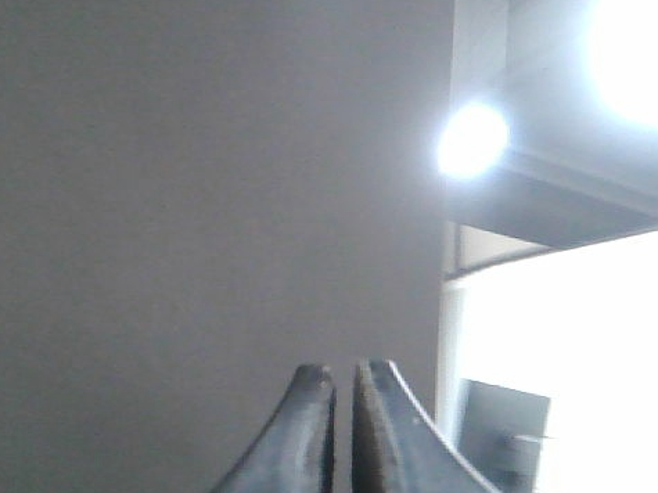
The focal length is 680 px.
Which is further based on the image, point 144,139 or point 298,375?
point 144,139

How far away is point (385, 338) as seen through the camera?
53.6cm

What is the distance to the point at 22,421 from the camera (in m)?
0.389

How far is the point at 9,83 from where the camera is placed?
411mm

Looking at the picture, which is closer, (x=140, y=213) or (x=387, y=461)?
(x=387, y=461)

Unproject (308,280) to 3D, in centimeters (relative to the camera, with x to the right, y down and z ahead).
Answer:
(-1.5, 2.5, 50.5)

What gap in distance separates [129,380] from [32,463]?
0.067 metres

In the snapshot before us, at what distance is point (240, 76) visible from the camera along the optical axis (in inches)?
19.74

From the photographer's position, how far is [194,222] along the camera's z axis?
459 millimetres

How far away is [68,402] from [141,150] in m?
0.161

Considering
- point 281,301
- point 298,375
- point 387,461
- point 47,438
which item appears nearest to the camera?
point 387,461

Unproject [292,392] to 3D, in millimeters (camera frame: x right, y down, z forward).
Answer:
(-5, 23, 106)

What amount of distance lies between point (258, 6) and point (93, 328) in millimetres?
268

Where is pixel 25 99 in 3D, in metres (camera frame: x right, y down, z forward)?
(-0.179, -0.088, 0.414)

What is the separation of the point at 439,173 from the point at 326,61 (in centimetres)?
13.3

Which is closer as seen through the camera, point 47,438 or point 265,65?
point 47,438

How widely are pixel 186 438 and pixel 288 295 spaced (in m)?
0.120

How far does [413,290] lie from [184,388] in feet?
0.675

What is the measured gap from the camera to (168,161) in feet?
1.496

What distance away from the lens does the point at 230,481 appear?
81 millimetres

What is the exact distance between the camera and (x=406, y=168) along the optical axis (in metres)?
0.573

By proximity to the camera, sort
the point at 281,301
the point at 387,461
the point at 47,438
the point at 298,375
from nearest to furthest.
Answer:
1. the point at 387,461
2. the point at 298,375
3. the point at 47,438
4. the point at 281,301

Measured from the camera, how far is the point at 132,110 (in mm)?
448
